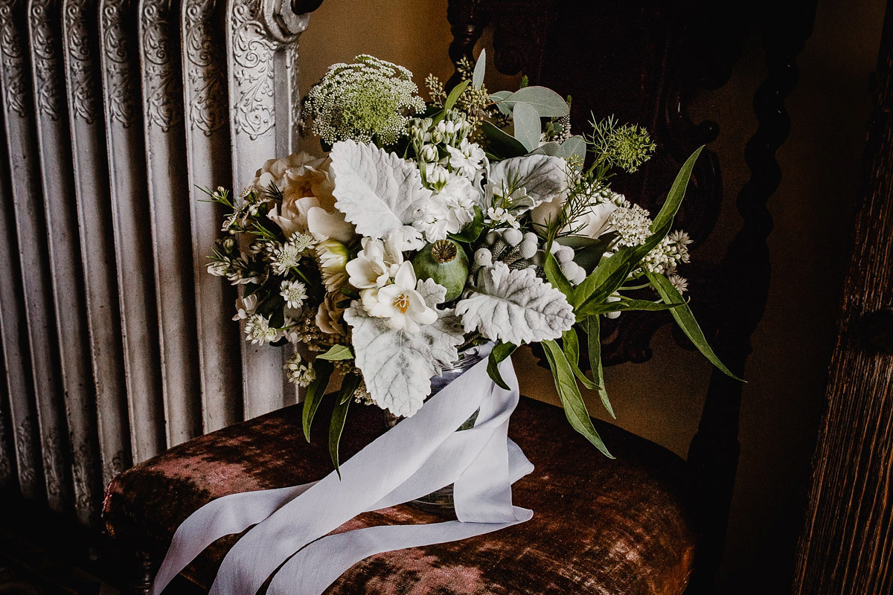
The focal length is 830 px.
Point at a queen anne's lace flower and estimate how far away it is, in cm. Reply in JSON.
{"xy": [362, 102], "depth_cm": 60.9}
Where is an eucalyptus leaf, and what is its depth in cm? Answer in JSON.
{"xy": [571, 396], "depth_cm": 62.7}
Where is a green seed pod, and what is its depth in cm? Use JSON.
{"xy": [443, 266], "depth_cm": 59.7}
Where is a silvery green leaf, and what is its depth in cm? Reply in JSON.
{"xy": [405, 352], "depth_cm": 59.9}
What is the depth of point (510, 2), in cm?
92.9
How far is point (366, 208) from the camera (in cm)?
58.5
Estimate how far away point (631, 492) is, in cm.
74.8
